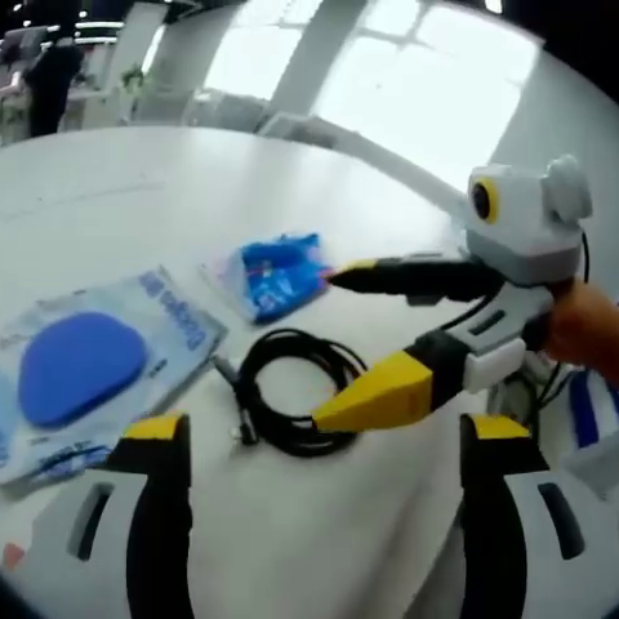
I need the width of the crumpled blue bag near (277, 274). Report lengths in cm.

Approx. 7.7 cm

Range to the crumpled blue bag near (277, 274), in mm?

Approx. 277 mm

